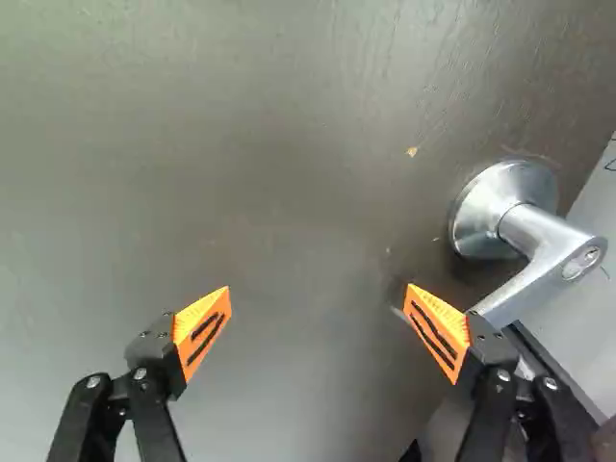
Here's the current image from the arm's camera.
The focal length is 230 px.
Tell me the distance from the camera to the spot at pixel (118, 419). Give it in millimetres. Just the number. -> 103
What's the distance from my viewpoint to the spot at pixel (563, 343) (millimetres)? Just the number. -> 453
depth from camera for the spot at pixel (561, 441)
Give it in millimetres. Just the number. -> 76
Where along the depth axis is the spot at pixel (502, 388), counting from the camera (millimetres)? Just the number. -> 97
